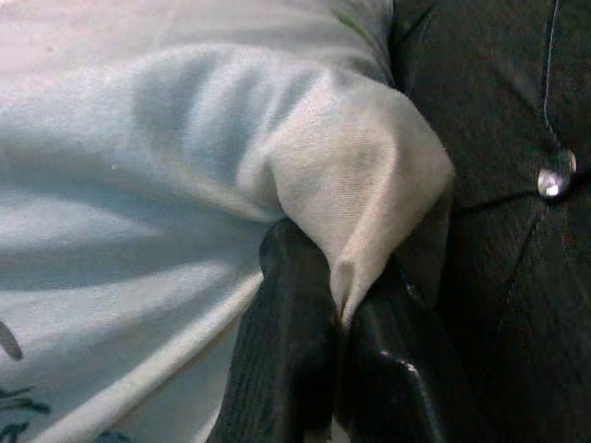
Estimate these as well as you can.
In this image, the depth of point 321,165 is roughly 2.8 inches.
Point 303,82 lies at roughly 3.2 inches from the camera.
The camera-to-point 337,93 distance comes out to 3.0 inches.
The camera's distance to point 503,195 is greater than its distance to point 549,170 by 0.9 inches.
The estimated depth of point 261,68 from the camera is 3.3 inches.
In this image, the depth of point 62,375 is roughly 3.8 inches.
